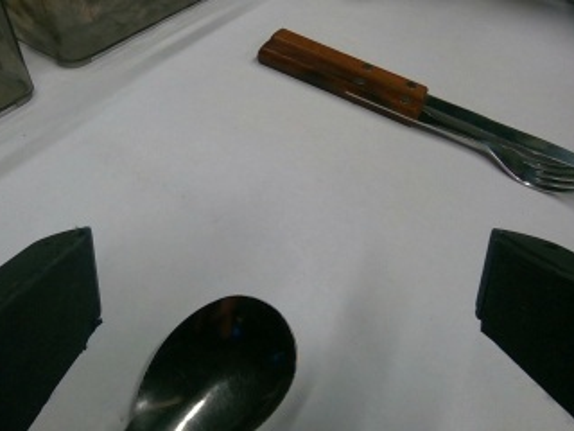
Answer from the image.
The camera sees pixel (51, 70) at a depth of 196mm.
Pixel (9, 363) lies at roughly 57mm from the camera.
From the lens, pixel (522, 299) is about 76mm away.
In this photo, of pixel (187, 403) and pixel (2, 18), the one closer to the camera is pixel (187, 403).
